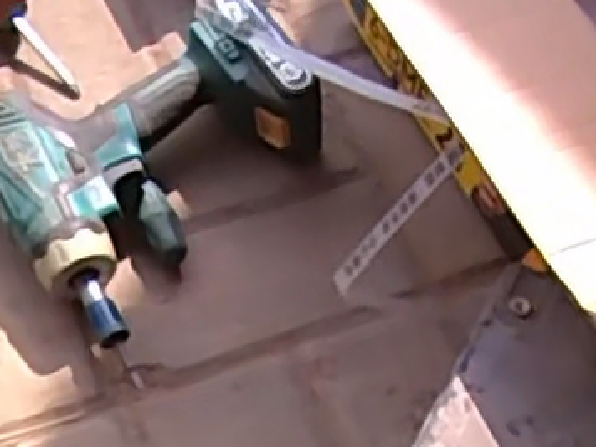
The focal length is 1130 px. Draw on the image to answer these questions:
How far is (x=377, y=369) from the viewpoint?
2.185 ft

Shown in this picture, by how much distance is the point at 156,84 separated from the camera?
0.72 metres

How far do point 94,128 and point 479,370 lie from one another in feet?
1.09

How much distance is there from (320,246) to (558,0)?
9.60 inches

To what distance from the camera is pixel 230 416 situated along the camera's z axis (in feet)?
2.13

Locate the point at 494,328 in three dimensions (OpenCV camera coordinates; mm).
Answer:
(85, 46, 488)

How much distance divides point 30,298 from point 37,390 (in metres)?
0.06

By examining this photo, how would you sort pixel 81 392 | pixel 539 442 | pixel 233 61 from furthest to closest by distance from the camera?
pixel 233 61 → pixel 81 392 → pixel 539 442

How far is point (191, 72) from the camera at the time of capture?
72.8 centimetres

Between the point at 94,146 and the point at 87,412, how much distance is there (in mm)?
165

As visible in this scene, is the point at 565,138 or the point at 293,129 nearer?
the point at 565,138

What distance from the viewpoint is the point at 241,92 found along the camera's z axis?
2.350 feet

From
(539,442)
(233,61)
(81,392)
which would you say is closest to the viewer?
(539,442)

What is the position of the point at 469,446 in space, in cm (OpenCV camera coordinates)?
(6.9, 9.0, 45.8)

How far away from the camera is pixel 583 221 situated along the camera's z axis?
465 millimetres

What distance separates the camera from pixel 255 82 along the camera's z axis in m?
0.71

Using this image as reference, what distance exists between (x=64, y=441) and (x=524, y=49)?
0.33m

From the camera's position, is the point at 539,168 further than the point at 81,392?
No

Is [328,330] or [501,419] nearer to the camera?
[501,419]

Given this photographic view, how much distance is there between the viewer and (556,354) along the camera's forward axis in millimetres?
481

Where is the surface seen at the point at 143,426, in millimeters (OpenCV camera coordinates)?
(-87, 114, 642)

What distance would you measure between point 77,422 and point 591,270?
321mm

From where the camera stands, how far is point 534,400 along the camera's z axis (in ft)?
1.54
